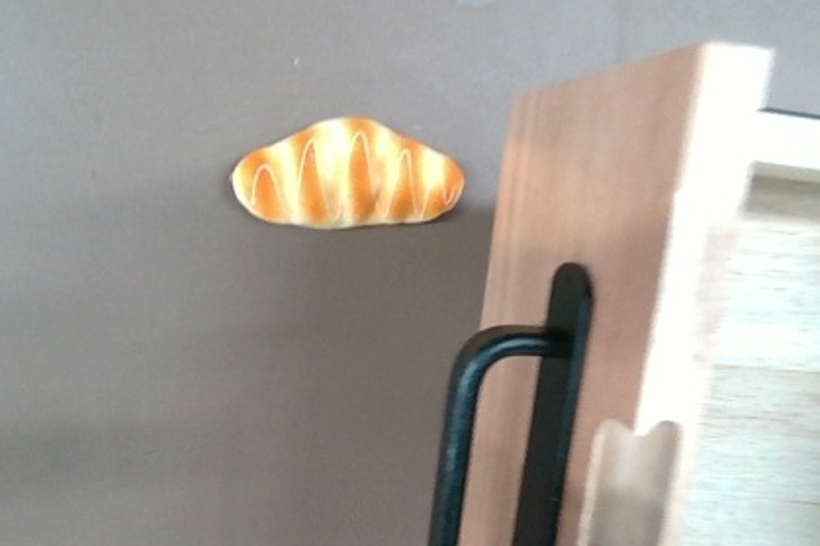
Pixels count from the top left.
- Tell me how wide the small orange bread roll is.
- roughly 0.061 m
- Please tell me how long the small orange bread roll is.
- roughly 0.133 m
